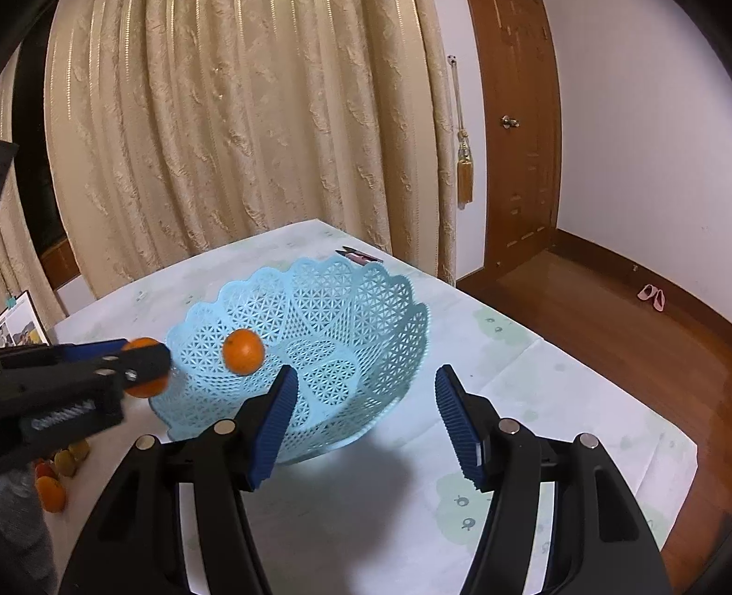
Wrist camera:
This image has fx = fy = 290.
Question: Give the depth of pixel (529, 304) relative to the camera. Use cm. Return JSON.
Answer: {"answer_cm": 147.1}

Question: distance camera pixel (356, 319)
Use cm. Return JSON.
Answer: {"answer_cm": 25.8}

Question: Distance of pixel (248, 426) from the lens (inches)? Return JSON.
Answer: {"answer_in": 3.0}

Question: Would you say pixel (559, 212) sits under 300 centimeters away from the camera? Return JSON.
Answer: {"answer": true}

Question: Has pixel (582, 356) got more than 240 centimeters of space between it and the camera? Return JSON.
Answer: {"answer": false}

